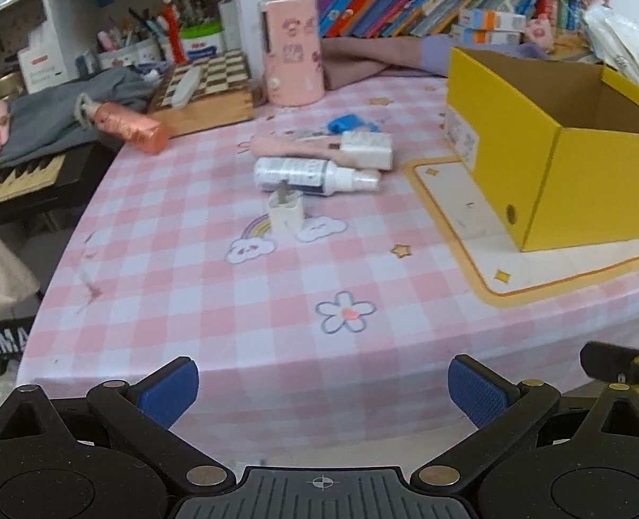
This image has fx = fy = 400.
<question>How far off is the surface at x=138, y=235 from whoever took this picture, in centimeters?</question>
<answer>Roughly 35.6 cm.</answer>
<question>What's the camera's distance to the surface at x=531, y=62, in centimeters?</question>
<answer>About 38.4 cm from the camera.</answer>
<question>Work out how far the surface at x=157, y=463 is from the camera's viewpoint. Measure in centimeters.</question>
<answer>Maybe 6.2 cm.</answer>
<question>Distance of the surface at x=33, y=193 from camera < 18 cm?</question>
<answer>no</answer>
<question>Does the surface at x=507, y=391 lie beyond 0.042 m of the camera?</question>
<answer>yes</answer>
